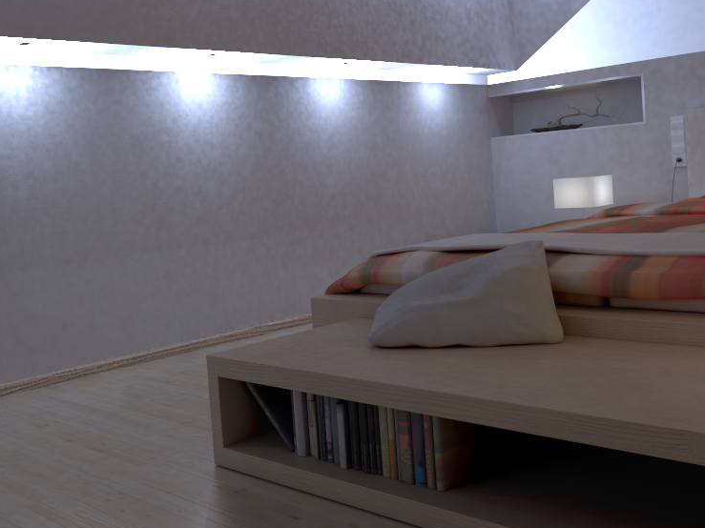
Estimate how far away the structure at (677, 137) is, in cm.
483.0
